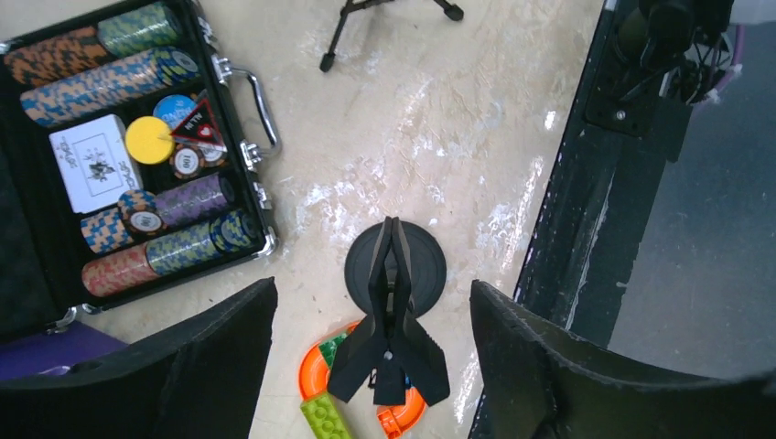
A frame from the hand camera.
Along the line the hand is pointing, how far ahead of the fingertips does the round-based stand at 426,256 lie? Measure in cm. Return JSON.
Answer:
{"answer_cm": 17.1}
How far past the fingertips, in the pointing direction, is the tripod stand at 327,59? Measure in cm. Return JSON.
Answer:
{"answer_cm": 33.0}
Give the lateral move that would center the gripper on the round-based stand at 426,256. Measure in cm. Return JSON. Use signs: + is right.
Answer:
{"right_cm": 4.3}
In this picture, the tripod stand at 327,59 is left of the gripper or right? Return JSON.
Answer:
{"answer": "left"}
